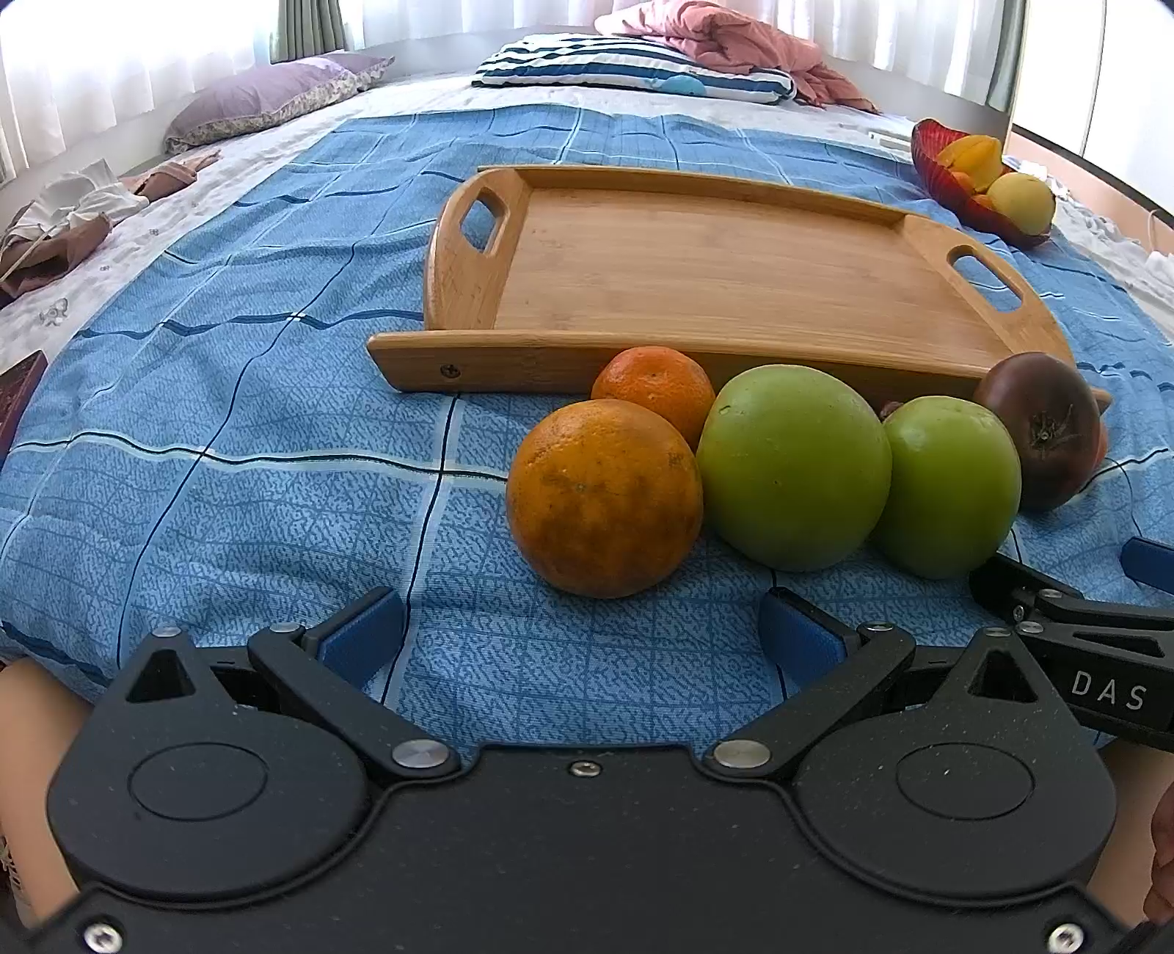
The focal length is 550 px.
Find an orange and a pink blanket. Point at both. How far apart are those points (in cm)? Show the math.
Orange: at (605, 481), depth ≈ 12.9 cm
Pink blanket: at (727, 41), depth ≈ 89.6 cm
Gap across the image ≈ 96.4 cm
Depth gap = 89.6 - 12.9 = 76.7 cm
Total distance = √(gap across the image² + depth gap²) = √(96.4² + 76.7²) = 123.2 cm
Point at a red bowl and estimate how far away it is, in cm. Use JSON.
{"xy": [931, 137], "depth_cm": 50.0}
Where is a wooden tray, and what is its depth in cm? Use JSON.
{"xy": [596, 260], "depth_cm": 28.5}
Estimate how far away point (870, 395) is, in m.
0.206
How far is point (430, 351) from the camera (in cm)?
19.5
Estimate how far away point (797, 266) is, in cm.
29.8
